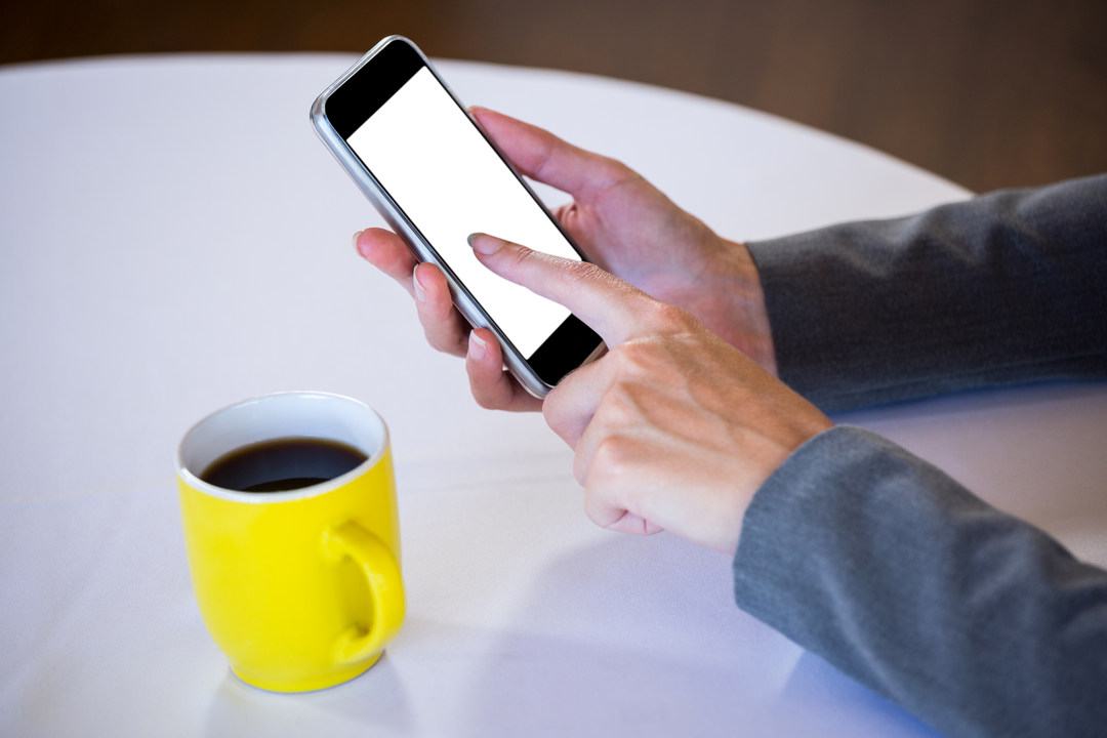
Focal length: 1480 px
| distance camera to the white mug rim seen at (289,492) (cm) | 49.9 |
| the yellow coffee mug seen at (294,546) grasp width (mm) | 73 |
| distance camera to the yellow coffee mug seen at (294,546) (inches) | 19.8 |
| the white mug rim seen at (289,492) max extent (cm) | 7.2 |
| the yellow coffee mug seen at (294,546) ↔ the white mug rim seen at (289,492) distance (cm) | 1.9 |
